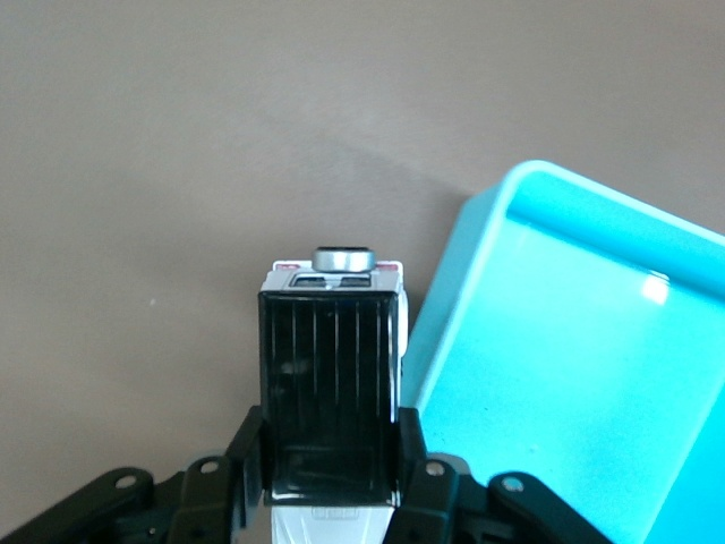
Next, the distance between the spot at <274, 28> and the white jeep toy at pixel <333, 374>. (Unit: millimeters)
Best guess: 233 mm.
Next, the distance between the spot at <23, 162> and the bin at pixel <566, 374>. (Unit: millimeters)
Best guess: 388 mm.
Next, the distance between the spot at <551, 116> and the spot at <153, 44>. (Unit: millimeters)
Best guess: 257 mm.
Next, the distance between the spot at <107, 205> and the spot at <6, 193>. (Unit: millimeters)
Best guess: 64 mm.
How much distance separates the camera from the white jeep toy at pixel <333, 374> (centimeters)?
Roughly 13.9 cm.
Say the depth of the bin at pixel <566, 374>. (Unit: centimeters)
Somewhere near 30.4 cm.
